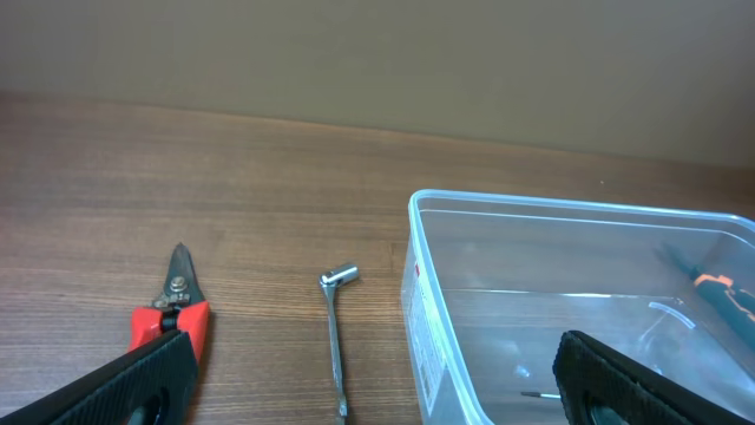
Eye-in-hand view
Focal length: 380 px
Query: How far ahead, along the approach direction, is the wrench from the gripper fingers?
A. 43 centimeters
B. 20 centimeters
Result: B. 20 centimeters
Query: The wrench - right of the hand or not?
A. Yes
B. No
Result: B. No
